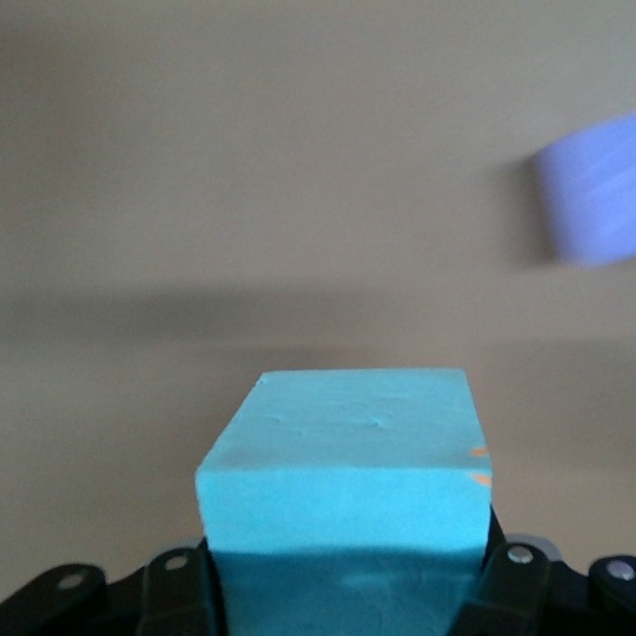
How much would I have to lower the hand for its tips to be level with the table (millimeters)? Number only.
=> 148
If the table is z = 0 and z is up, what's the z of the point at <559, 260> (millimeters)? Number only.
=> 0
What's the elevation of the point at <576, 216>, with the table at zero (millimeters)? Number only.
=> 53
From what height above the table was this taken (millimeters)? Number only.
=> 300
